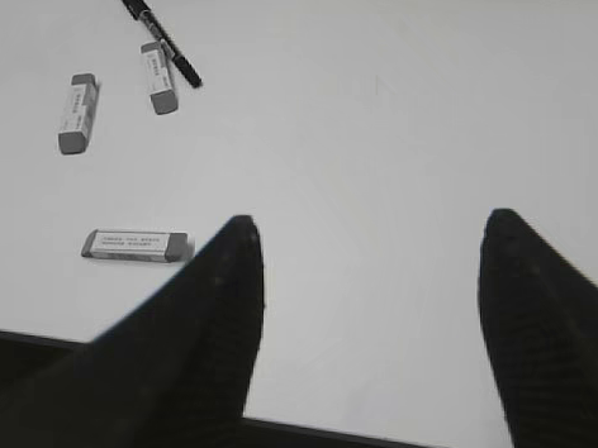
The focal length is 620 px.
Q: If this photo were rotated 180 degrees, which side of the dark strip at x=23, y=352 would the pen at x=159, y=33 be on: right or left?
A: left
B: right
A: A
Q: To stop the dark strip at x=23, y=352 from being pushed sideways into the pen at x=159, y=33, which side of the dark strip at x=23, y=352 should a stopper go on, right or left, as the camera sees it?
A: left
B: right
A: B
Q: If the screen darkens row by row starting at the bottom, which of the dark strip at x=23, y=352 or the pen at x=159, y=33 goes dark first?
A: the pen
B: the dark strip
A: B
